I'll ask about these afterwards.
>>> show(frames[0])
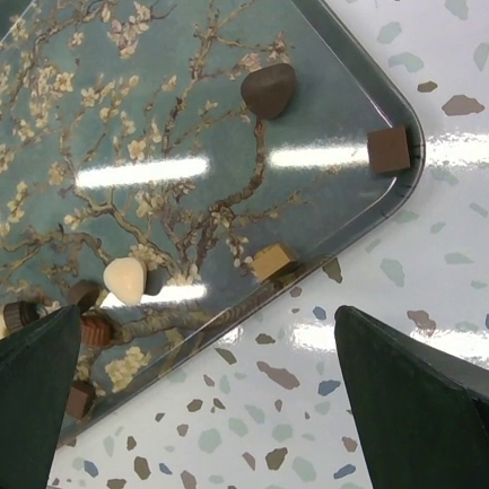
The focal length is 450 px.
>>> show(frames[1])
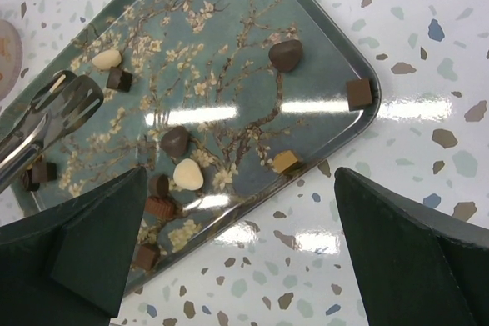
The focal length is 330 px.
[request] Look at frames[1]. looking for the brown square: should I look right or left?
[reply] Right.
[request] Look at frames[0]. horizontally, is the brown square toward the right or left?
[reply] Right.
